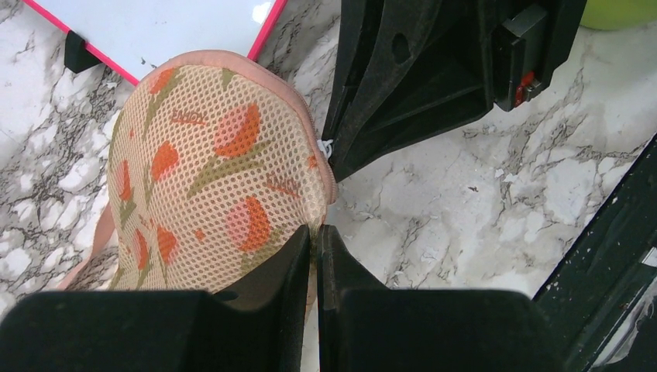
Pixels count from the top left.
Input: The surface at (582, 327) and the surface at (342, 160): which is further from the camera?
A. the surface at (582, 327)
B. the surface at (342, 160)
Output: A. the surface at (582, 327)
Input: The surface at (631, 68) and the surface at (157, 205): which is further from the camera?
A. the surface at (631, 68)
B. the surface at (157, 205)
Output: A. the surface at (631, 68)
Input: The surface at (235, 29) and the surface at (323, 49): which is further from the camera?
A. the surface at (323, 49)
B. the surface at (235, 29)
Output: A. the surface at (323, 49)
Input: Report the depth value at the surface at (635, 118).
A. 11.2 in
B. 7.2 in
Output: A. 11.2 in
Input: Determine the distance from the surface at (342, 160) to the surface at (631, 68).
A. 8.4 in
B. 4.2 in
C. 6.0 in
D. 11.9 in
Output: D. 11.9 in
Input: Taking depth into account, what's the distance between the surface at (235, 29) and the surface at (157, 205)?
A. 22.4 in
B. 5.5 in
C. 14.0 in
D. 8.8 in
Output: B. 5.5 in
